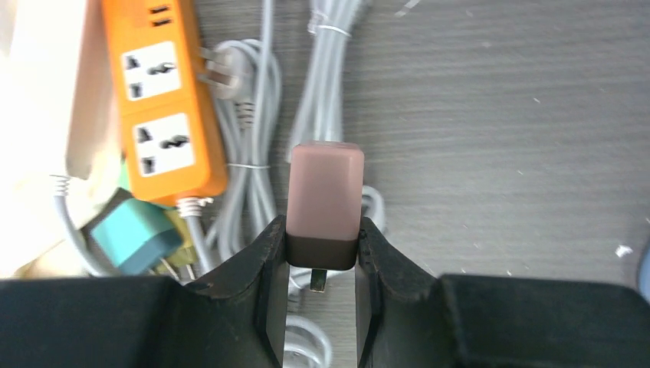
how far away is the surface at (x=600, y=168) from the camera in this shot
A. 7.0 cm
B. 44.1 cm
C. 23.9 cm
D. 13.0 cm
-> C
How far away does the surface at (x=438, y=162) sit from the point where this was shot?
A. 24.9 cm
B. 12.7 cm
-> A
How far is the surface at (x=247, y=275) from me, looking through this camera?
A. 8.4 cm
B. 16.8 cm
-> A
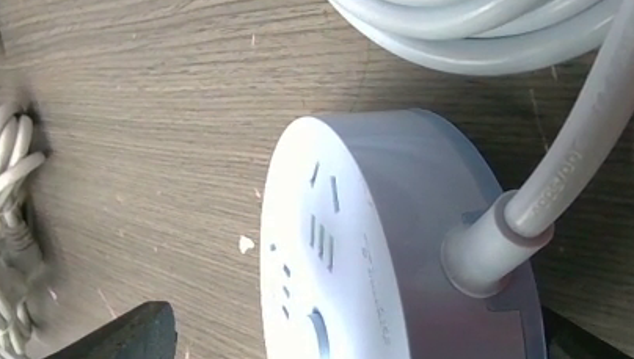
how far away is the surface at (x=240, y=127) from the camera in this shot
A. 15.9 cm
B. 10.3 cm
C. 24.4 cm
D. 37.5 cm
-> C
How far away does the surface at (x=586, y=24) sit from the point where this was shot?
A. 5.0 cm
B. 10.7 cm
C. 48.8 cm
D. 22.8 cm
-> B
How far is the surface at (x=568, y=257) from me, looking through this camera?
A. 10.3 cm
B. 15.6 cm
C. 6.8 cm
-> B
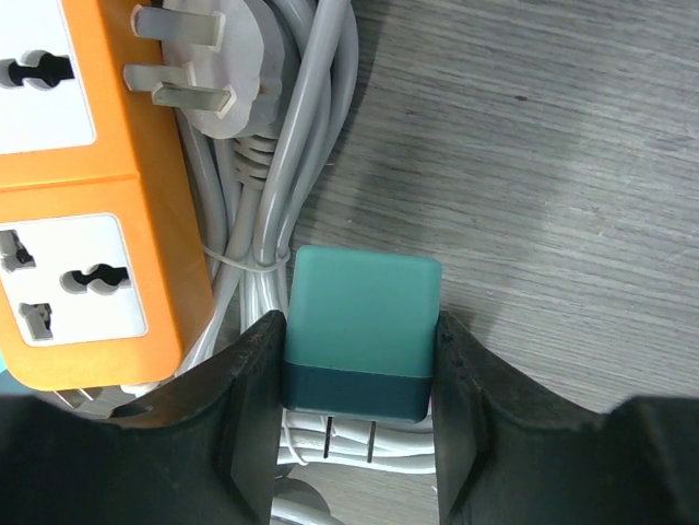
how far away is the surface at (x=308, y=82) from the camera in this shot
A. 16.7 cm
B. 11.8 cm
C. 23.6 cm
-> B
How far away does the surface at (x=265, y=499) sit from the point where this was shot?
A. 20.4 cm
B. 11.4 cm
-> B
How far is the surface at (x=485, y=305) from me, looking through this camera?
A. 34.5 cm
B. 9.2 cm
C. 4.8 cm
D. 17.8 cm
-> D
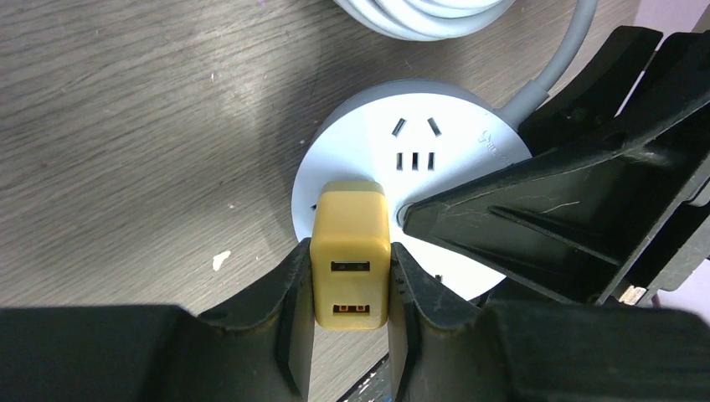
how far away is the surface at (x=553, y=204) from the camera in this shot
A. 13.7 cm
B. 26.4 cm
-> A
How far away does the surface at (x=698, y=148) sit from the point where this was shot?
A. 6.0 cm
B. 11.0 cm
-> B
How far is the surface at (x=511, y=91) from me, looking through this camera?
A. 7.0 cm
B. 58.3 cm
C. 14.2 cm
D. 28.8 cm
-> D
